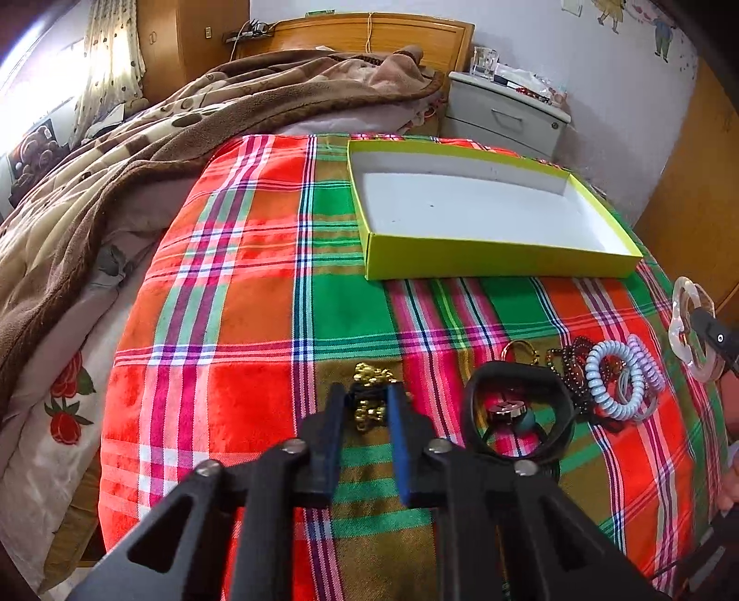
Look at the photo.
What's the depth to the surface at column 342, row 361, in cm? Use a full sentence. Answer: The depth of the surface at column 342, row 361 is 13.4 centimeters.
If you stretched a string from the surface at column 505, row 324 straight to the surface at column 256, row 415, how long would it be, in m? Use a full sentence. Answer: The surface at column 505, row 324 and the surface at column 256, row 415 sit about 0.144 meters from each other.
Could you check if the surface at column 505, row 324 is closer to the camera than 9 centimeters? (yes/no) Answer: No
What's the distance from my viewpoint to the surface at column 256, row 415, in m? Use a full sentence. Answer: In camera coordinates, the surface at column 256, row 415 has a depth of 0.115 meters.
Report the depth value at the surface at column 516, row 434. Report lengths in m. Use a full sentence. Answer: The surface at column 516, row 434 lies at roughly 0.119 meters from the camera.
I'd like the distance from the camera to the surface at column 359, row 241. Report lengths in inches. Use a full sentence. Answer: The surface at column 359, row 241 sits 7.4 inches from the camera.
